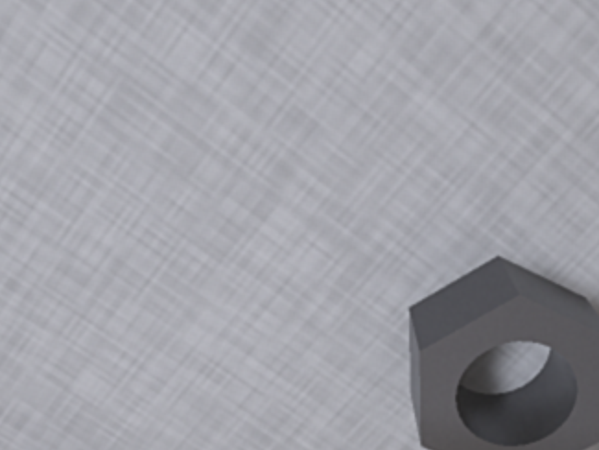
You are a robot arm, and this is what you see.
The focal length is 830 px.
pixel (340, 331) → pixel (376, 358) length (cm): 1
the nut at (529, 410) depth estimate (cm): 18
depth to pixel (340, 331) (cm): 18
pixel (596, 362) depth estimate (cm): 16
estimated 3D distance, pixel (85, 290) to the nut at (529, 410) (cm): 10
